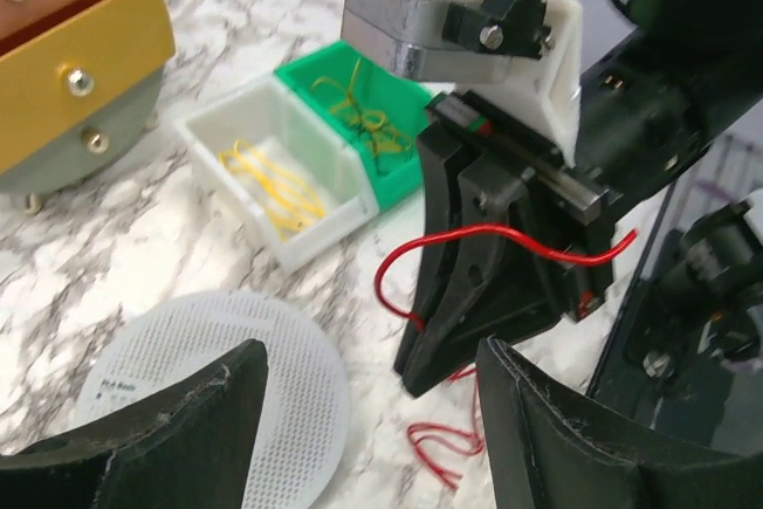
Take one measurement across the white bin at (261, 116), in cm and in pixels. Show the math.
True size ≈ 18.4 cm
Edges: (220, 100), (341, 238)
Size in the image = √((341 − 220)² + (238 − 100)²) = 184 px
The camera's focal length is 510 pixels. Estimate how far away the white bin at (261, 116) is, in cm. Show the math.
Distance from the camera = focal length × true size / size in the image = 510 × 18.4 / 184 = 51.0 cm
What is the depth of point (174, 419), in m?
0.09
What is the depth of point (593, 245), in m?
0.18
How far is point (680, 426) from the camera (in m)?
0.50
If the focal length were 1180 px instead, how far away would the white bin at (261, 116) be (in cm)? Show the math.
Distance from the camera = focal length × true size / size in the image = 1180 × 18.4 / 184 = 118.0 cm
